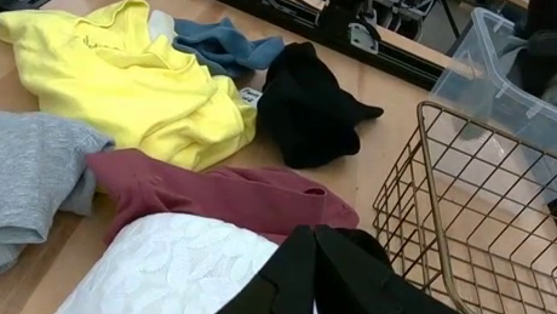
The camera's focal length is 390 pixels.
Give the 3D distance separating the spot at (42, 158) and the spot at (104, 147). Around 41 millimeters.
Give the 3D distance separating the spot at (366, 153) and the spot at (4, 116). Around 375 millimeters.
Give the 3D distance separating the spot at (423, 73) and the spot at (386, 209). Around 348 millimeters.
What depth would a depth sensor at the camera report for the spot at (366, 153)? It's about 491 millimeters away.
